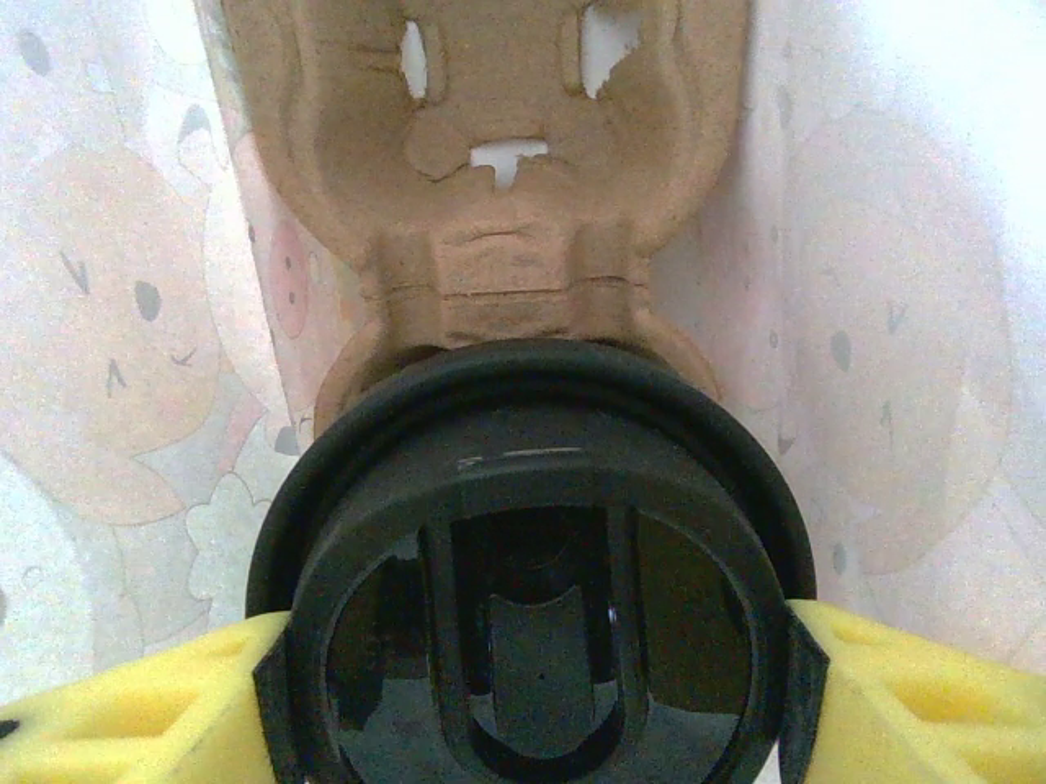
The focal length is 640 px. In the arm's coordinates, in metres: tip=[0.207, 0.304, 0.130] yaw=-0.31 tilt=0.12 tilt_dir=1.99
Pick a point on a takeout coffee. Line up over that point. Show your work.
Takeout coffee: at (531, 572)
Spot straight below the gripper: (539, 642)
Offset right in the image: about 0.000 m
Offset up in the image: about 0.017 m
Image right, in the arm's axes = (cos(yaw), sin(yaw)) = (cos(-0.31), sin(-0.31)) = (0.952, -0.305)
Image up, in the arm's axes = (-sin(yaw), cos(yaw)) = (0.305, 0.952)
Move = offset right * image right + offset up * image up = 0.000 * (0.952, -0.305) + 0.017 * (0.305, 0.952) = (0.005, 0.016) m
Target = tip + move = (0.207, 0.304) + (0.005, 0.016) = (0.212, 0.320) m
Length of the move = sqrt(0.005^2 + 0.016^2) = 0.017 m
Lined up already (within 0.02 m)? 0.017 < 0.02, so yes
